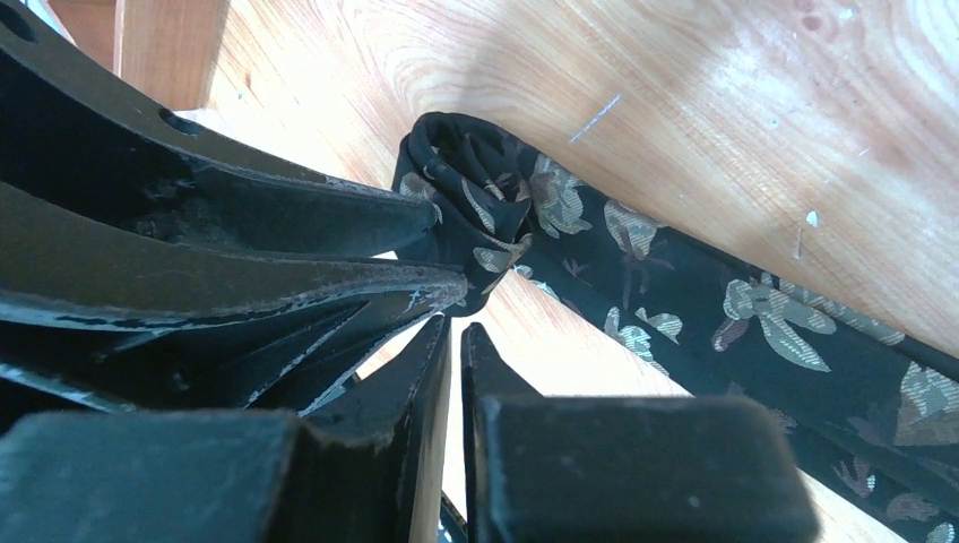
**How far do I shift left or right to line up with the fabric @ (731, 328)?**
8.2 cm to the right

